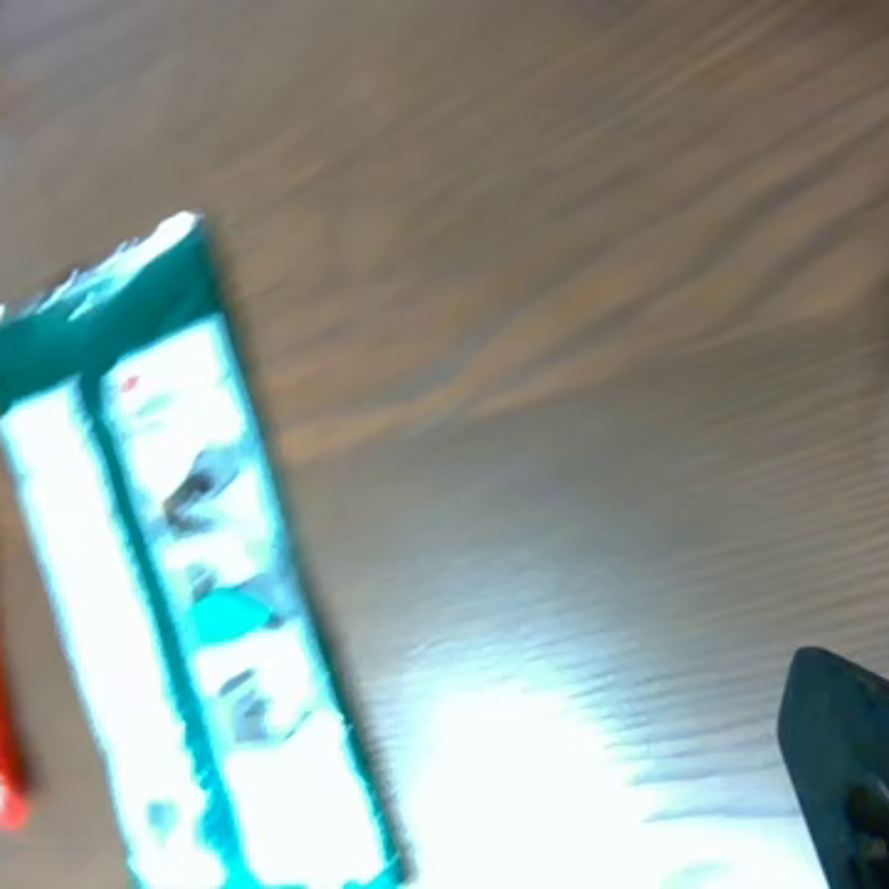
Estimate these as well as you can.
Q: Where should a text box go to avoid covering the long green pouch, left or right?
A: right
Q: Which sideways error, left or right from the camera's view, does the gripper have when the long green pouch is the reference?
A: right
